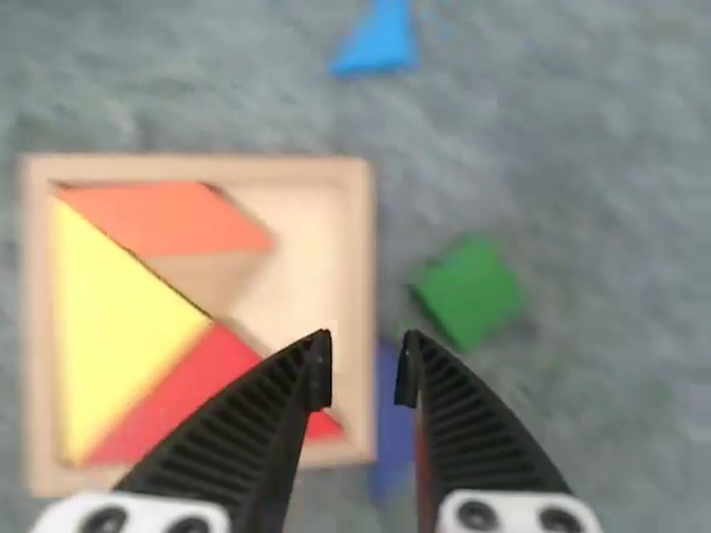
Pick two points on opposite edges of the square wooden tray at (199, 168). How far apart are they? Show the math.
True size ~ 13.1 cm
Edges: (24, 325), (374, 320)
Size in pixels = sqrt((374 - 24)**2 + (325 - 320)**2) = 350 px
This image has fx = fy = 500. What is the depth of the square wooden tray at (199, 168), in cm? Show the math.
Depth = focal length * true size / size in pixels = 500 * 13.1 / 350 = 18.7 cm
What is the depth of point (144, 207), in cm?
19.3
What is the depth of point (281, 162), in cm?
20.2
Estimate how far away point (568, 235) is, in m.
0.233
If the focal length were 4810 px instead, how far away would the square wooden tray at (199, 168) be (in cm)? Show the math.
Depth = focal length * true size / size in pixels = 4810 * 13.1 / 350 = 180.0 cm
